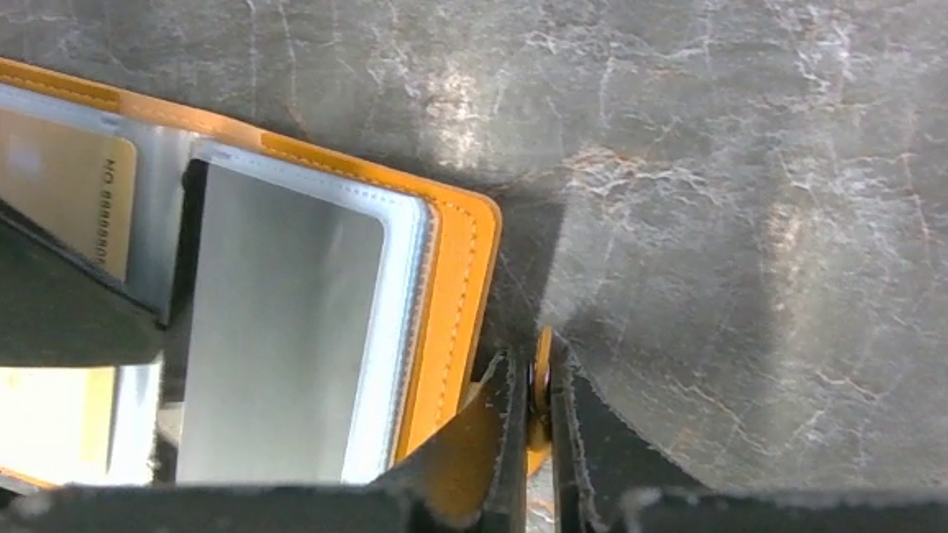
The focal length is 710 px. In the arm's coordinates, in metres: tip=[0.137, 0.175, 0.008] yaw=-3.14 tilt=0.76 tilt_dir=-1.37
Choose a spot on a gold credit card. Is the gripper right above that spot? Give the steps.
Gold credit card: pixel (18, 417)
Spot straight below the gripper: (546, 353)
Error right in the image ≈ -0.128 m
Error up in the image ≈ -0.020 m
Image right, in the arm's axes = (cos(yaw), sin(yaw)) = (cos(-3.14), sin(-3.14)) = (-1.000, -0.002)
Image up, in the arm's axes = (-sin(yaw), cos(yaw)) = (0.002, -1.000)
Move = error right * image right + error up * image up = -0.128 * (-1.000, -0.002) + (-0.020) * (0.002, -1.000) = (0.128, 0.020) m
Target = tip + move = (0.137, 0.175) + (0.128, 0.020) = (0.265, 0.195) m
Length of the move = sqrt(0.128^2 + 0.020^2) = 0.130 m
Lined up (within 0.02 m)? 0.130 >= 0.02, so no
